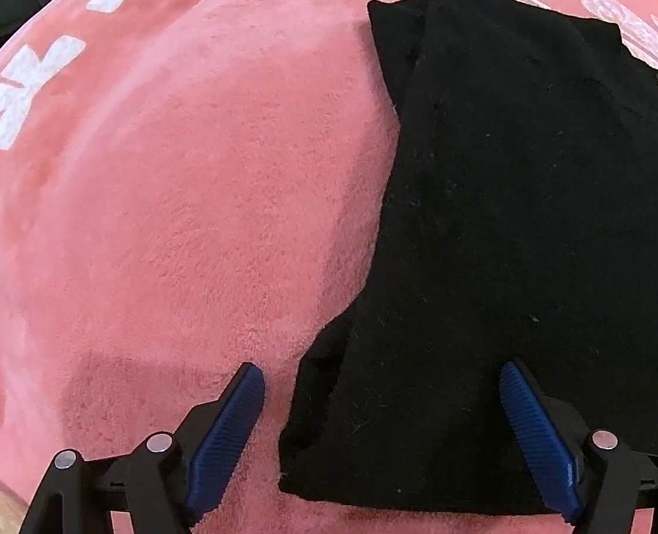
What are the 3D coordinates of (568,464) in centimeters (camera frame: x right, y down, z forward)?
(5.0, 4.3, 5.7)

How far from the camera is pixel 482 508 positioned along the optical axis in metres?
0.095

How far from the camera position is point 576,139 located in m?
0.125

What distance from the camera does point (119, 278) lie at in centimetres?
13.7

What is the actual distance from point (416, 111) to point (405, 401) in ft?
0.336

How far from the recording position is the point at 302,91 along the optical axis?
0.150 m

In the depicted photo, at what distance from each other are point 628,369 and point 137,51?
0.358 metres

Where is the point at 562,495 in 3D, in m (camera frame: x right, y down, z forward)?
(0.048, 0.049, 0.054)

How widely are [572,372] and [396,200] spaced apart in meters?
0.087

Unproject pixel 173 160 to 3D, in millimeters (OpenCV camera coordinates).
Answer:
(-71, -47, 149)

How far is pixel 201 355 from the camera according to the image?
0.122 meters

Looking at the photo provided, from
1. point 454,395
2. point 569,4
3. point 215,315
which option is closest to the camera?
point 454,395

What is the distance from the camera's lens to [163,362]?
0.123 m

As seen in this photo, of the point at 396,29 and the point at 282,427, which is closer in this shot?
the point at 282,427

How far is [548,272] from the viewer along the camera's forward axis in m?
0.111

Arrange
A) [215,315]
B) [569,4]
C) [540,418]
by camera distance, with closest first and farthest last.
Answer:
[540,418] < [215,315] < [569,4]

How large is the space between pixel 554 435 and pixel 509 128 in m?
0.115

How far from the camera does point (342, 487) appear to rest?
0.331 feet

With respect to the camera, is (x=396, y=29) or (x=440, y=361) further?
(x=396, y=29)

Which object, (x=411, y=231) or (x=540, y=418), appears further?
(x=411, y=231)

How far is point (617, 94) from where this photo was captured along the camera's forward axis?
0.135 metres

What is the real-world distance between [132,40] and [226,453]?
0.305 m

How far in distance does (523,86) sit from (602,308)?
0.338 feet
